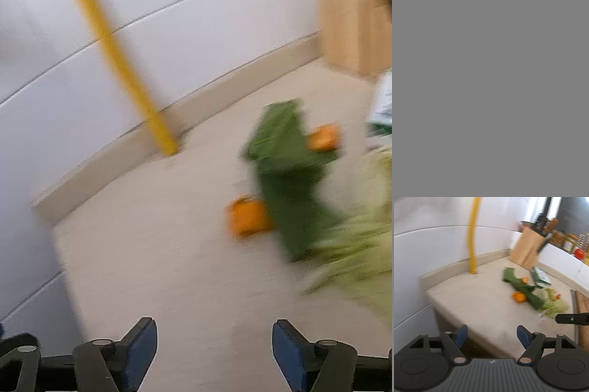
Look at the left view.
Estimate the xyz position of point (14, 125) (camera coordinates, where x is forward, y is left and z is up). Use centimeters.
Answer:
(38.2, 22.4, 9.4)

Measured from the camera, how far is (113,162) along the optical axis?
45.3 centimetres

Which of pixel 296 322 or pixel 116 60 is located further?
pixel 116 60

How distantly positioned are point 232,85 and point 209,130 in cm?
8.6

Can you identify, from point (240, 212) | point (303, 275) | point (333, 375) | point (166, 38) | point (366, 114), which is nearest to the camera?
point (333, 375)

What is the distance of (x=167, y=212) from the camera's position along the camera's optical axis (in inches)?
14.35

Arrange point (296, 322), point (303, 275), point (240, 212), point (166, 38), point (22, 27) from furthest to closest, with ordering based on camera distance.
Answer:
point (166, 38) → point (22, 27) → point (240, 212) → point (303, 275) → point (296, 322)

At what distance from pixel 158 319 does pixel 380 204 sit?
0.197 metres

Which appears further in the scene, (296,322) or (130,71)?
(130,71)

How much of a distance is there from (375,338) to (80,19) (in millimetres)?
444

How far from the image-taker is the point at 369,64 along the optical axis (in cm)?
39.1

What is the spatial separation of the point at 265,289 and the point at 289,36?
45.2 centimetres

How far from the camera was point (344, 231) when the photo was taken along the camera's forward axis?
24.0cm

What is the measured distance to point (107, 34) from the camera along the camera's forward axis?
0.384m

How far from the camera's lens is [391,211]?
24.1 cm

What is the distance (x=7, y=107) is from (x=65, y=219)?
0.166 meters

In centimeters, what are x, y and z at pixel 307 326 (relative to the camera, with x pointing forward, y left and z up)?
(21.1, -7.4, -8.6)

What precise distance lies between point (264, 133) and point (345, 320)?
236mm

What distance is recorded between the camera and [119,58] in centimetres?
40.8

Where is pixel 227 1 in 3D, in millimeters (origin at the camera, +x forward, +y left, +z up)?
(451, -41, 288)

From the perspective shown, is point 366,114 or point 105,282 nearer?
point 105,282

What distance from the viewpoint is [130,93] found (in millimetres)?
424

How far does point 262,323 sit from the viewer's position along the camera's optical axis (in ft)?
0.736
